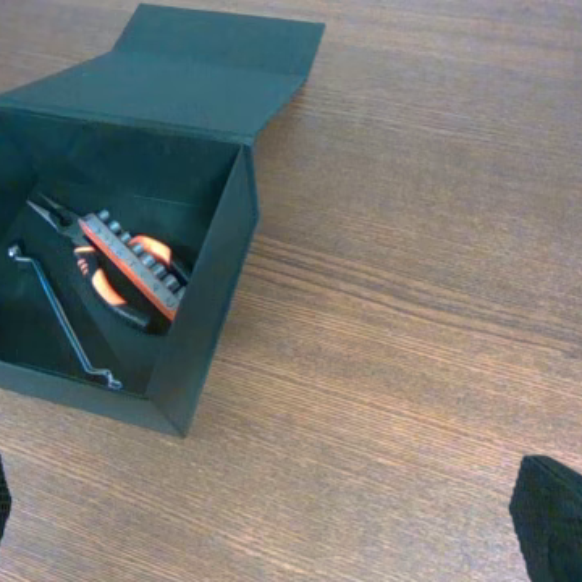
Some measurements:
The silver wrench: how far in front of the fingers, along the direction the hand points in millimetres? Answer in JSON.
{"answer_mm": 302}

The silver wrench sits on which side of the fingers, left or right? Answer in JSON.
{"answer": "left"}

